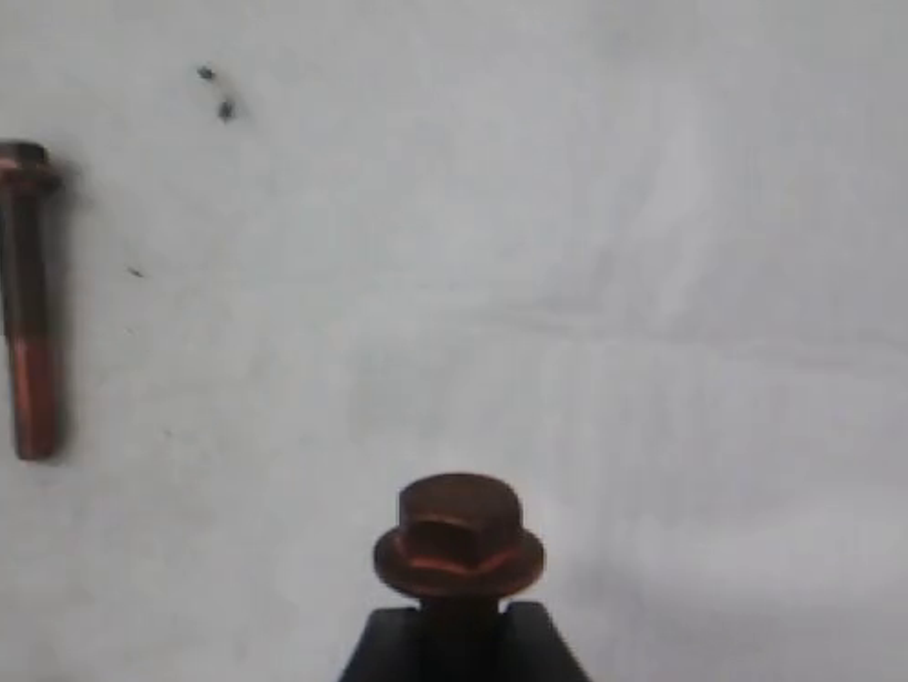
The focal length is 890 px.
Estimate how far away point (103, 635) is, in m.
0.237
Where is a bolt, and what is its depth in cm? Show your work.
Position in the image: (17, 174)
Edge pixels: (4, 141), (58, 420)
Size in the image = √((58 - 4)² + (420 - 141)²) = 284 px
Physical size ≈ 7.1 cm
Depth = focal length × physical size / size in the image = 890 × 7.1 / 284 = 22.2 cm
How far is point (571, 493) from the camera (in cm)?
24.3
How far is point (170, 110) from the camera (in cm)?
23.5
